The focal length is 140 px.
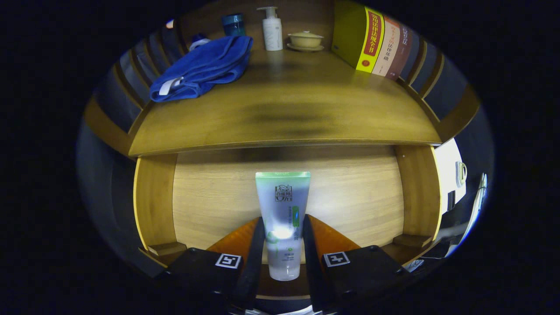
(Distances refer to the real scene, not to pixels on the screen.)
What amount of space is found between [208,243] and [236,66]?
1.086 ft

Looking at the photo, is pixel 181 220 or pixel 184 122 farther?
pixel 181 220

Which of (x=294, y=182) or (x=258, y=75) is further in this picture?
(x=258, y=75)

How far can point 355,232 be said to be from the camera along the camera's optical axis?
0.20 meters

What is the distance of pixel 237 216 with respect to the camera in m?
0.21

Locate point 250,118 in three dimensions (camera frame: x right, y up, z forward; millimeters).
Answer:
(-35, 53, 139)

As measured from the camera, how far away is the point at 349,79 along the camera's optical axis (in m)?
0.17

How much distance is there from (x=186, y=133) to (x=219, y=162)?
108 mm

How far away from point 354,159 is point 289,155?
118 mm

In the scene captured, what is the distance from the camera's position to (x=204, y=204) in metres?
0.22

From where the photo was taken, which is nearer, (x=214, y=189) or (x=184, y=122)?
(x=184, y=122)

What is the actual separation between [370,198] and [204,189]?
300 millimetres

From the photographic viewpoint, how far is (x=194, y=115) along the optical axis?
14.8 centimetres

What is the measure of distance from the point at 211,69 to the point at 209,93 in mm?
44

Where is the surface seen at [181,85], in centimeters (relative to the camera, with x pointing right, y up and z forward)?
(-14.7, 12.8, 13.5)

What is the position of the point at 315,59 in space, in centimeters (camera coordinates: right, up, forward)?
(6.3, 23.9, 20.8)

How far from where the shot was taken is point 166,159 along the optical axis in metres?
0.22

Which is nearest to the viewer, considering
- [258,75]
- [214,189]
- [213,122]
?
[213,122]

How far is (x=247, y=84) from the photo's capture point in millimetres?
168

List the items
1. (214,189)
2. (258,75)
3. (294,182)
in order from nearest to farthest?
(294,182)
(258,75)
(214,189)

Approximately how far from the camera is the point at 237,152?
0.796ft

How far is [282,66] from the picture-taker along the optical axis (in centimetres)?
19.2

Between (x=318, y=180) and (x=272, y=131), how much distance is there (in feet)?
0.45
